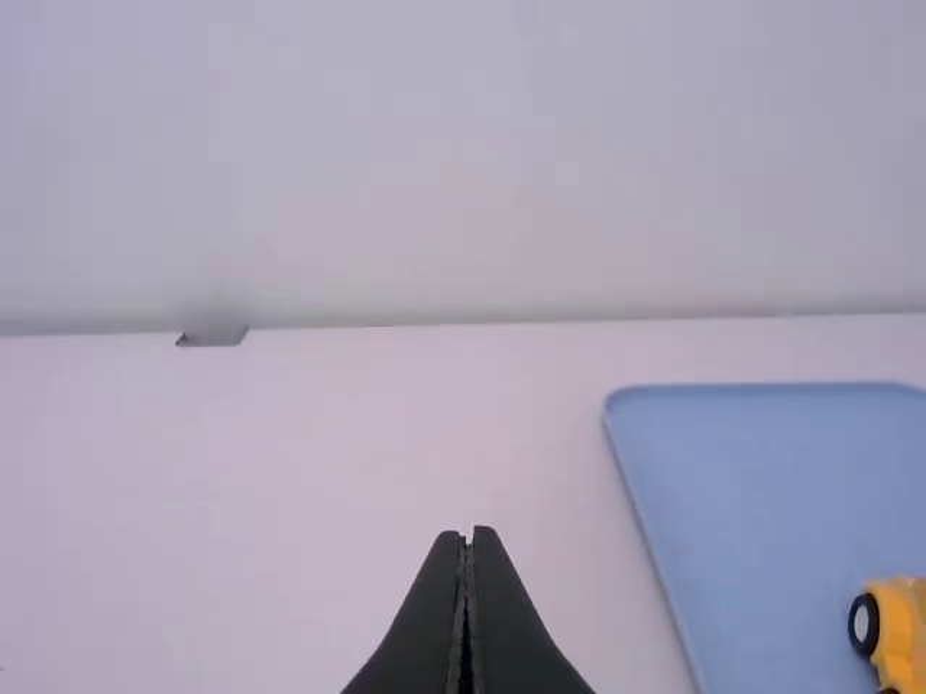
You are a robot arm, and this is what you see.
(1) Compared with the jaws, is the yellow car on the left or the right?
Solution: right
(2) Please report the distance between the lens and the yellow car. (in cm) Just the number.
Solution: 25.4
